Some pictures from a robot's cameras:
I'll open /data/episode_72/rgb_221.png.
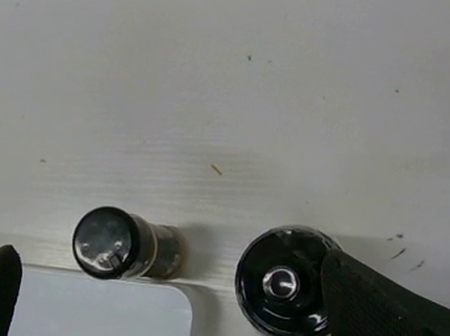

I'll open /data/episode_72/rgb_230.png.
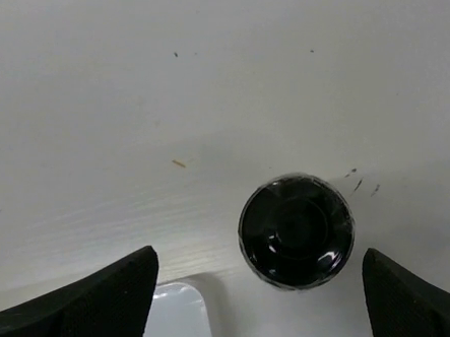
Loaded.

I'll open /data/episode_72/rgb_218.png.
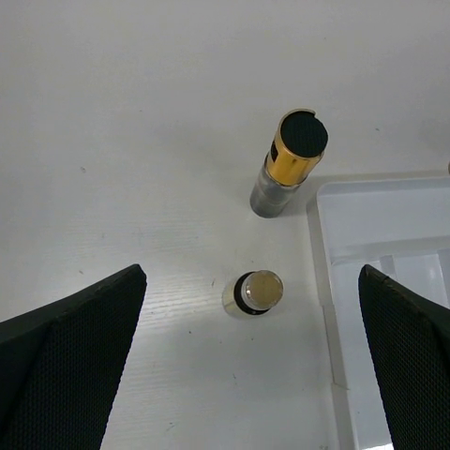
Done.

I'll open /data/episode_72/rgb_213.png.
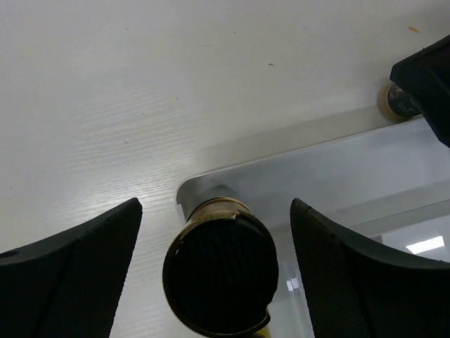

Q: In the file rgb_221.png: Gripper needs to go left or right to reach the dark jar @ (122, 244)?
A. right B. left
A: B
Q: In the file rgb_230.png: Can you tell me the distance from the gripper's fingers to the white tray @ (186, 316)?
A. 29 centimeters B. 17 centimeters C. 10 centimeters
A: B
